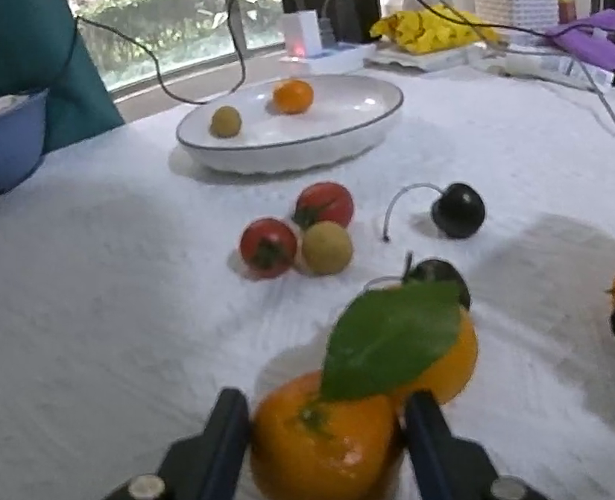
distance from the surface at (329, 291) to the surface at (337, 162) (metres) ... 0.14
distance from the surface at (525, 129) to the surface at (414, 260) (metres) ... 0.20
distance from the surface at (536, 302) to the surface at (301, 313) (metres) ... 0.10
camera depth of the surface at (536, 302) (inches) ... 7
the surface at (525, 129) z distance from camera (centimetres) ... 33
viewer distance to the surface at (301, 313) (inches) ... 8
